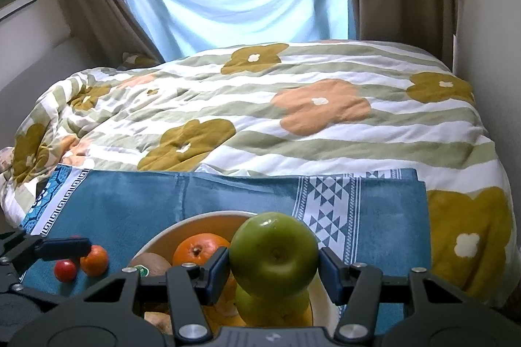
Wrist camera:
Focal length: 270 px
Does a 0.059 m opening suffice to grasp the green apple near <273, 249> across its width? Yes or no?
yes
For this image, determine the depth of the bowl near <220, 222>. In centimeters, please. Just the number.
25.5
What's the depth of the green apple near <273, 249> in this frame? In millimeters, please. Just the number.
124
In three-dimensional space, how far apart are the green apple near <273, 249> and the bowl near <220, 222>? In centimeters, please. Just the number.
14.0
